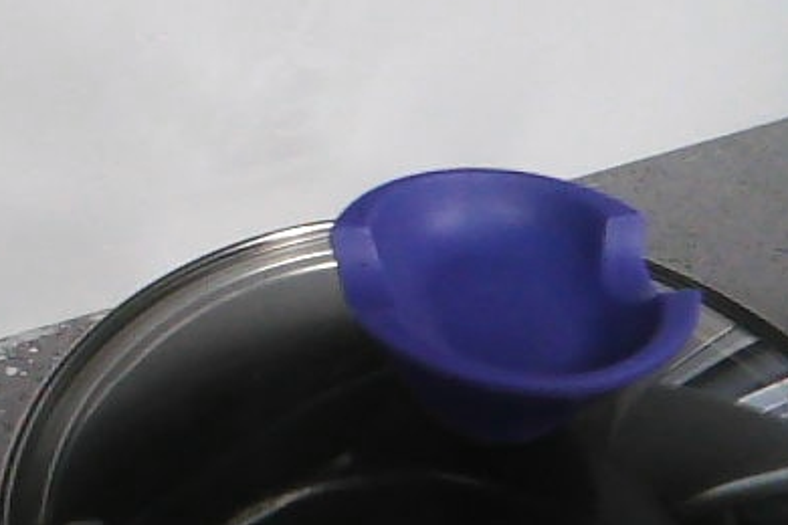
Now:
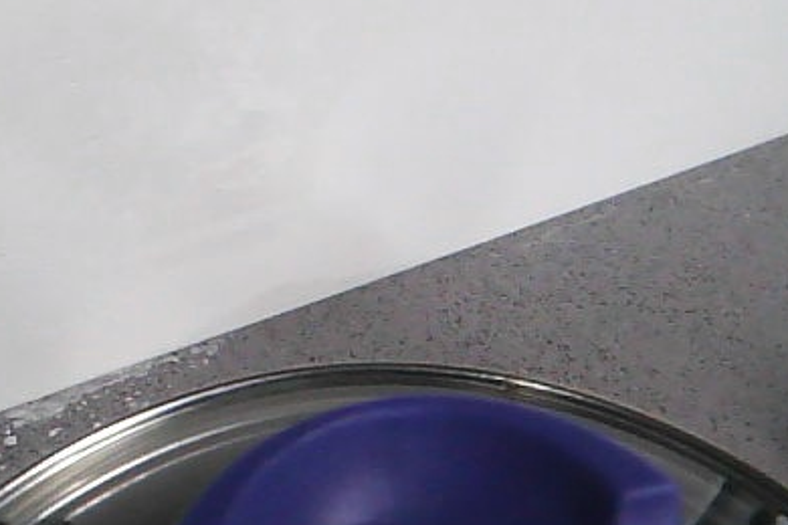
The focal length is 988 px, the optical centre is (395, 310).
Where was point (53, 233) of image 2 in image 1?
[140, 161]
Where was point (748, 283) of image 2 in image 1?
[725, 241]
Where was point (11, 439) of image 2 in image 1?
hidden
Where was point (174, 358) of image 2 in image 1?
hidden
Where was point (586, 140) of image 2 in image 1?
[588, 115]
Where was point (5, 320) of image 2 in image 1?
[95, 234]
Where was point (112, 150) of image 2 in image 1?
[192, 92]
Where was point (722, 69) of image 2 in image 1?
[708, 60]
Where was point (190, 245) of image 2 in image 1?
[249, 182]
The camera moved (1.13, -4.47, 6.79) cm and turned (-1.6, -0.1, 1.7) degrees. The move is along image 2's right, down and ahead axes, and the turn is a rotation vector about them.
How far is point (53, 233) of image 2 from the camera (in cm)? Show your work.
Same point in image 1: (140, 161)
Lens distortion: small
Corrected for the turn = (140, 161) rotated by (1.6, 0.1, -1.7) degrees = (136, 140)
Disparity in y = 140 − 233 = -93 px
Pixels from centre = 140 − 310 = -170 px
Depth = (focal length × move down − pixels from centre × move ahead) ÷ disparity = (988 × (-4.47) − (-170) × 6.79) ÷ (-93) = (-4416.36 − (-1154.3)) ÷ (-93) = -3262.06 ÷ (-93) = 35.1 cm
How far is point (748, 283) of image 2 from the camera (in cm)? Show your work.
Same point in image 1: (725, 241)
Lens distortion: small
Corrected for the turn = (725, 241) rotated by (1.6, 0.1, -1.7) degrees = (725, 203)
Disparity in y = 203 − 283 = -80 px
Pixels from centre = 203 − 310 = -107 px
Depth = (focal length × move down − pixels from centre × move ahead) ÷ disparity = (988 × (-4.47) − (-107) × 6.79) ÷ (-80) = (-4416.36 − (-726.53)) ÷ (-80) = -3689.83 ÷ (-80) = 46.1 cm
